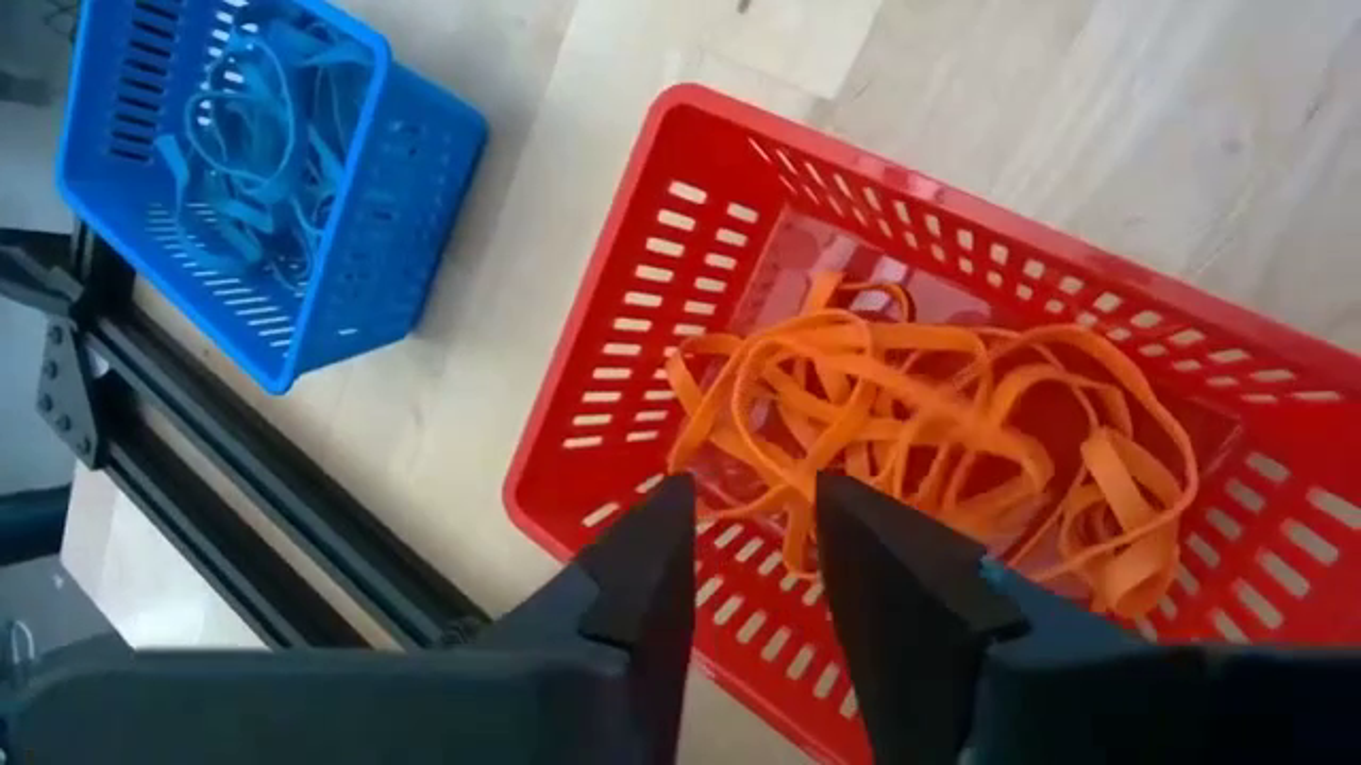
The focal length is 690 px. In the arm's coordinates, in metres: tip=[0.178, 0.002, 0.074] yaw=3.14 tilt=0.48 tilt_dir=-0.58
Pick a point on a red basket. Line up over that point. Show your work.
Red basket: at (636, 277)
Going straight down, the gripper lands at: (838, 441)
Error right in the picture ≈ -0.046 m
Error up in the picture ≈ 0.041 m
Picture right, in the arm's axes = (cos(yaw), sin(yaw)) = (cos(3.14), sin(3.14)) = (-1.000, 0.002)
Picture up, in the arm's axes = (-sin(yaw), cos(yaw)) = (-0.002, -1.000)
Move = error right × picture right + error up × picture up = -0.046 × (-1.000, 0.002) + 0.041 × (-0.002, -1.000) = (0.046, -0.041) m
Target = tip + move = (0.178, 0.002) + (0.046, -0.041) = (0.224, -0.039) m
Distance to move = √(0.046² + (-0.041)²) = 0.062 m
Lined up before moving (within 0.02 m)? 0.062 ≥ 0.02, so no
